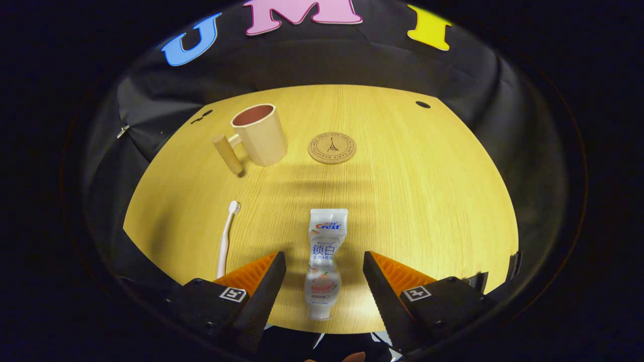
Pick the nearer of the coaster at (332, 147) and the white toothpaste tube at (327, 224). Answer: the white toothpaste tube
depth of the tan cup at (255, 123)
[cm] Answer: 21.5cm
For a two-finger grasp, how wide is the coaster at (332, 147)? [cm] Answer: 9.3cm
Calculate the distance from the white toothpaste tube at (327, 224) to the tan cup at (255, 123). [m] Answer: 0.195m
